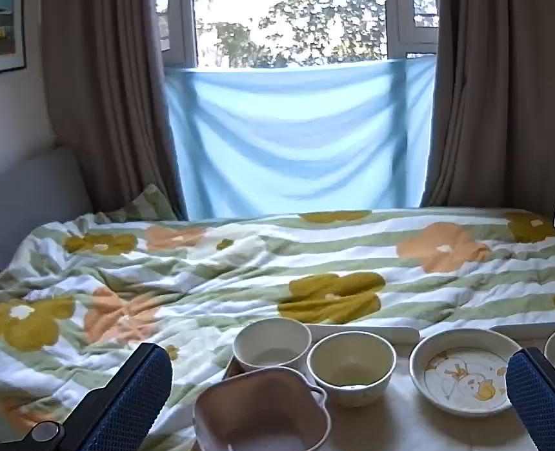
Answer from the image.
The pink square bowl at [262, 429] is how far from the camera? 45.4 cm
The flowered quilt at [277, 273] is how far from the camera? 116.3 cm
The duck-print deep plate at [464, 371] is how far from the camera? 48.5 cm
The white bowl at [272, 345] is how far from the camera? 57.2 cm
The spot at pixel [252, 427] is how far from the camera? 45.8 cm
